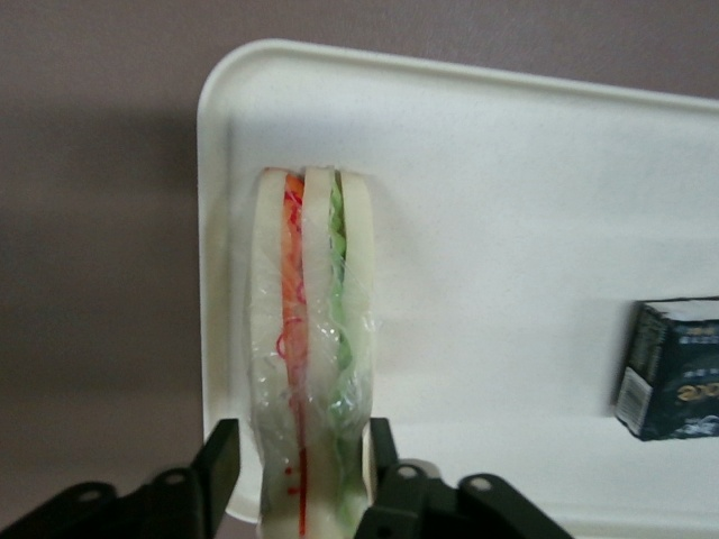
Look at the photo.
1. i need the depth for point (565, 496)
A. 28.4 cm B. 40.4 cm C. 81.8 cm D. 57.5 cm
A.
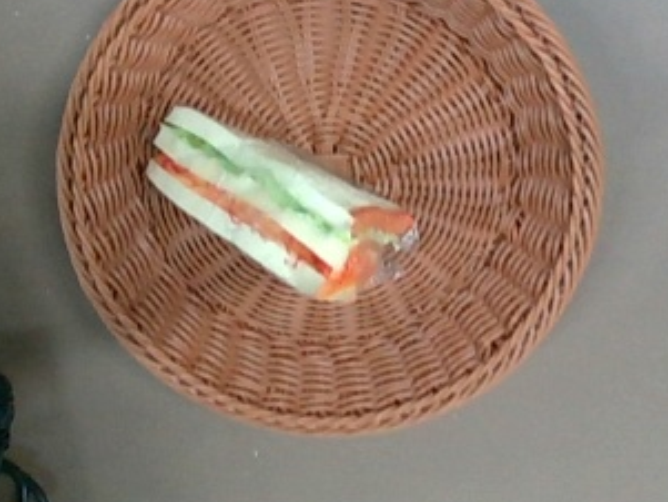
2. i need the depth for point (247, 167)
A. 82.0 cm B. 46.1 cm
B.
